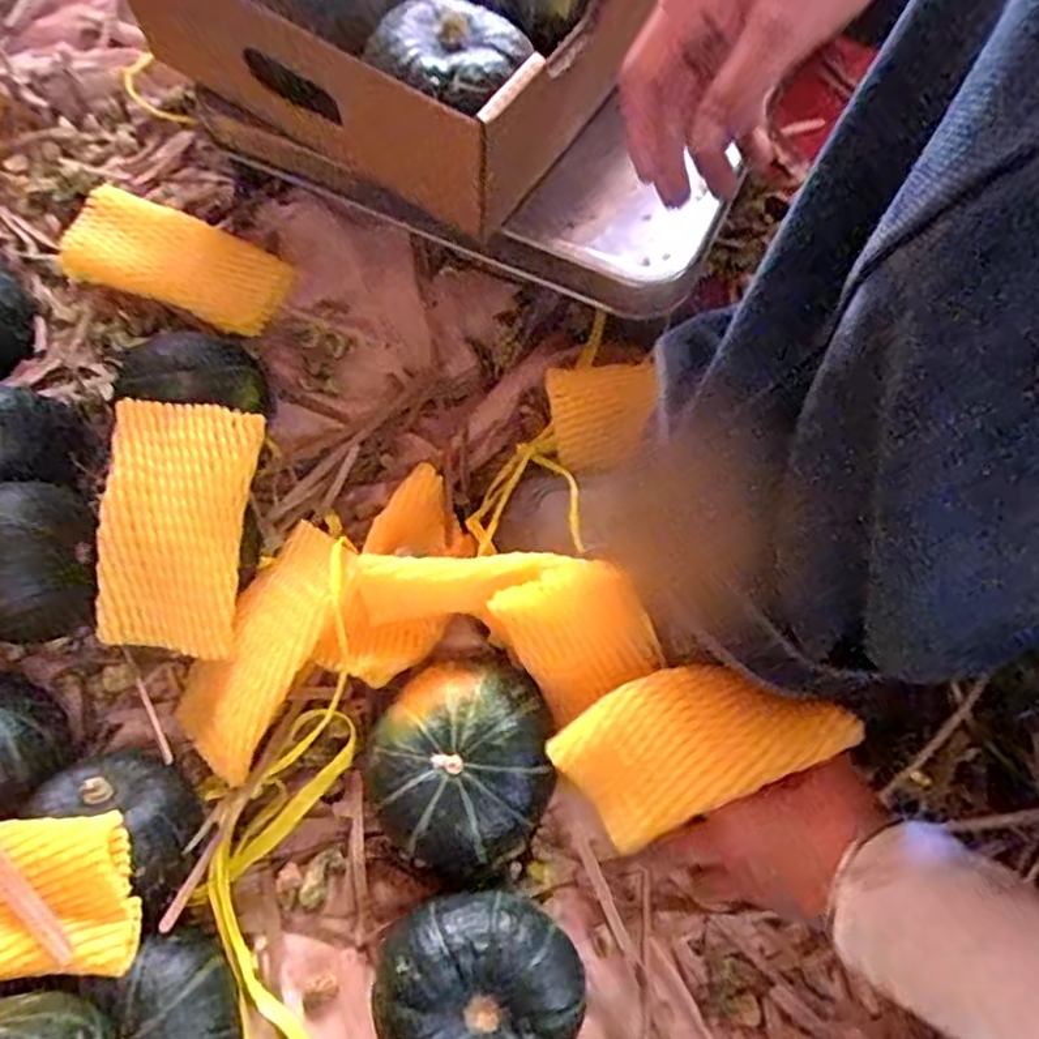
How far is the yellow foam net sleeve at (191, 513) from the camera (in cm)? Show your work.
Edge pixels: (192, 404), (154, 648)
Physical size ≈ 13.4 cm
Size in pixels = √((192 - 154)² + (648 - 404)²) = 247 px
Focal length ≈ 750 px
Distance = focal length × physical size / size in pixels = 750 × 13.4 / 247 = 40.7 cm
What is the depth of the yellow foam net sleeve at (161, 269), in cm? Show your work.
Edge pixels: (71, 225), (284, 305)
Physical size ≈ 15.7 cm
Size in pixels = √((284 - 71)² + (305 - 225)²) = 228 px
Distance = focal length × physical size / size in pixels = 750 × 15.7 / 228 = 51.6 cm
